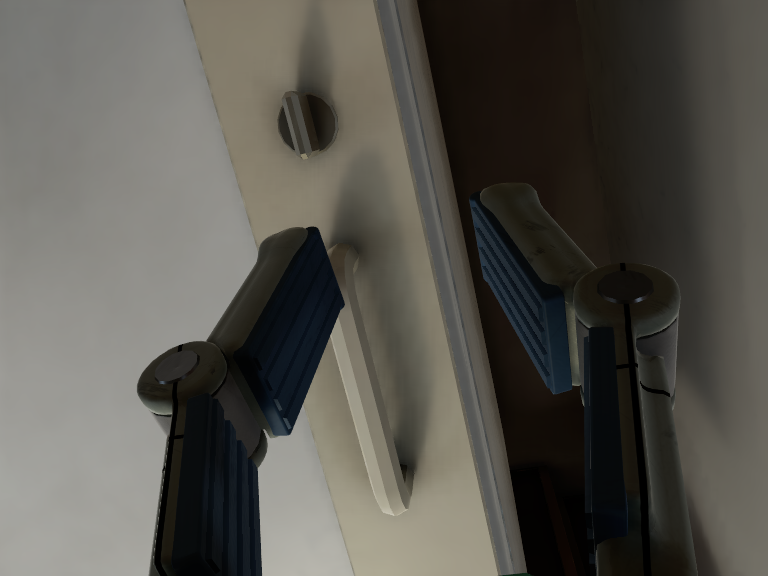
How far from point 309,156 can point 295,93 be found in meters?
0.022

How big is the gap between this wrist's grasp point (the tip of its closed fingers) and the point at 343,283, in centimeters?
9.2

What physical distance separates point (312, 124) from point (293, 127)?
0.047 feet

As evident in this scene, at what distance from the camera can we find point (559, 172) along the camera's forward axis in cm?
97.0

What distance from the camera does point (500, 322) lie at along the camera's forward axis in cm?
105.5

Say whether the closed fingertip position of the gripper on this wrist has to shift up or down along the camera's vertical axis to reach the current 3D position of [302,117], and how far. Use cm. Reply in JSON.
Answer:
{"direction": "up", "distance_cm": 5.8}

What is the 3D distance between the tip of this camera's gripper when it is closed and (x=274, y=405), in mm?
40

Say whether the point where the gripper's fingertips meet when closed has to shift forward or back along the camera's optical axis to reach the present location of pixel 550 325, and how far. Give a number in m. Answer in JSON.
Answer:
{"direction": "back", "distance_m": 0.032}

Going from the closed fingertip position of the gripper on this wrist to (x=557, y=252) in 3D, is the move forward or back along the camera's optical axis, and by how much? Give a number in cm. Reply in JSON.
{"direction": "back", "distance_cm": 2.7}

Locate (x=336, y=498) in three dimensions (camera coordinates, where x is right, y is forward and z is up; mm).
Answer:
(-22, 277, -99)

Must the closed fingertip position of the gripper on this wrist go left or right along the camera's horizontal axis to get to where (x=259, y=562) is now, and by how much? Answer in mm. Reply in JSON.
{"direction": "left", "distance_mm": 23}

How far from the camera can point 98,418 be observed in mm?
280

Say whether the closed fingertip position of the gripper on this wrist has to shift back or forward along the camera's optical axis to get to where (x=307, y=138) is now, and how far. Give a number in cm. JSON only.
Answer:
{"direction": "forward", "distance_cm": 8.5}

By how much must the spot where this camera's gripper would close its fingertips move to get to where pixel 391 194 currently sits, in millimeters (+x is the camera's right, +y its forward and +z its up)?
(-1, 106, 34)

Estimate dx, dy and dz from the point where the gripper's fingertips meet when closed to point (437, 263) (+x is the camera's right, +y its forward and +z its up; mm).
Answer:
(18, 119, 7)

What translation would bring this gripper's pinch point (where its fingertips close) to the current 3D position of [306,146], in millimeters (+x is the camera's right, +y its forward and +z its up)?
(-32, 85, 48)

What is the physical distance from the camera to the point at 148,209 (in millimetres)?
247

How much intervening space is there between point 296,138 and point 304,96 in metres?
0.019

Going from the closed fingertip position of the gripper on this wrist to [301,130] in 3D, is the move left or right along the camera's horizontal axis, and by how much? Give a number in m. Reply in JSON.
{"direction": "left", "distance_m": 0.034}

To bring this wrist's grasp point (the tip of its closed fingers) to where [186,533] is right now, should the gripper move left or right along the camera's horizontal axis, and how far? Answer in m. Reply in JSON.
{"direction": "left", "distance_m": 0.028}
